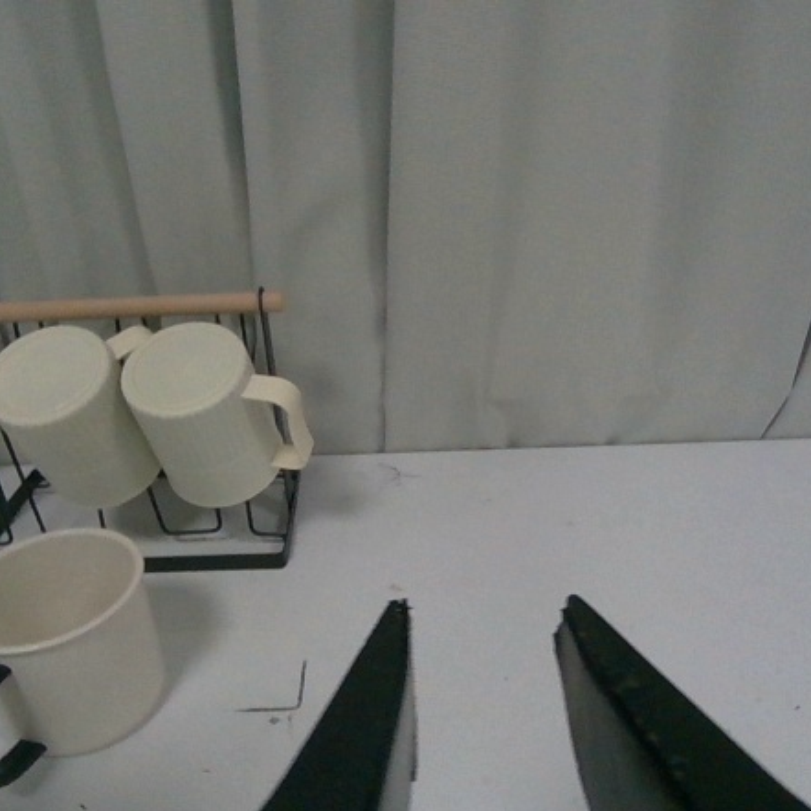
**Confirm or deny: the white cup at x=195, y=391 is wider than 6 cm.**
yes

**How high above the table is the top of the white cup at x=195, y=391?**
16.9 cm

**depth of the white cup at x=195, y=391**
41.3 cm

